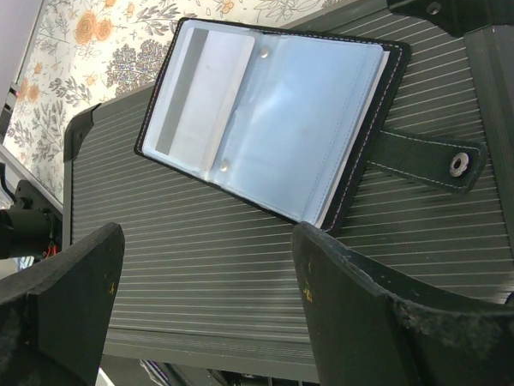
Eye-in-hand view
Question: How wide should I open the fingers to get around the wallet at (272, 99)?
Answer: 3.9in

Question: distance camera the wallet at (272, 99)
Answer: 8.3in

